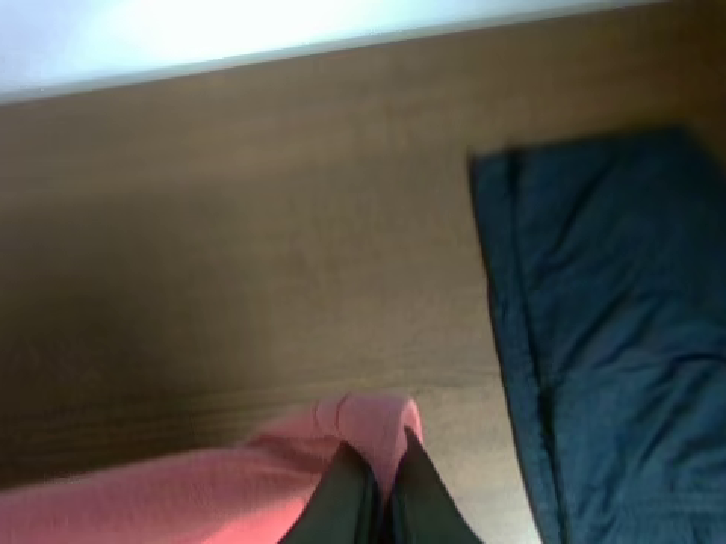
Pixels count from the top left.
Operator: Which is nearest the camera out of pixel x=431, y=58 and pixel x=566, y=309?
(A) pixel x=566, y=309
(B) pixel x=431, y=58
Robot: (A)
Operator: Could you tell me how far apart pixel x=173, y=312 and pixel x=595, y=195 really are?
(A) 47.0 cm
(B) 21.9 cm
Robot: (A)
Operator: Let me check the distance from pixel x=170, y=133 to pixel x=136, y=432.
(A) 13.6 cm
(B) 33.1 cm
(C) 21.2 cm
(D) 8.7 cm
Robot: (B)
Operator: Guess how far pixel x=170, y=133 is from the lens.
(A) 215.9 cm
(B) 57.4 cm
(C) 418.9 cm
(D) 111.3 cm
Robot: (B)
